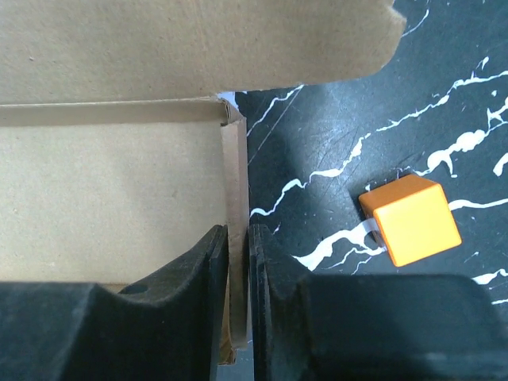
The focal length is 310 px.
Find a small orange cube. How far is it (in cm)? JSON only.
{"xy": [409, 210], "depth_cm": 12.7}
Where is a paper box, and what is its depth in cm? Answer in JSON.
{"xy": [119, 174], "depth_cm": 16.0}
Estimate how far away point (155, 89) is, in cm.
15.1
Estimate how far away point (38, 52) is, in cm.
15.1
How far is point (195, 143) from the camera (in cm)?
15.5
